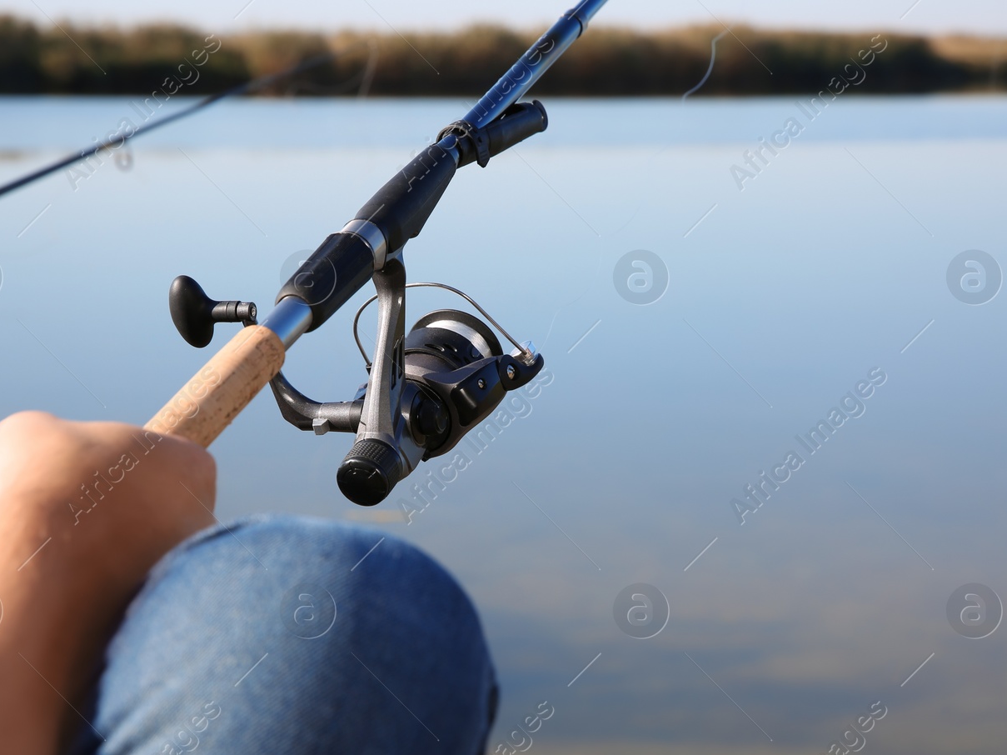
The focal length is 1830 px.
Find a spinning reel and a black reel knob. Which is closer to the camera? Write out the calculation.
Spinning reel: pixel (399, 380), depth ~ 73.4 cm
Black reel knob: pixel (203, 312), depth ~ 65.2 cm
Compare the depths: 65.2 < 73.4
Answer: black reel knob
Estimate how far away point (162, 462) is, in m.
0.413
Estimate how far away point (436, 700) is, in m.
0.374
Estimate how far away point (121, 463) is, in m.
0.406
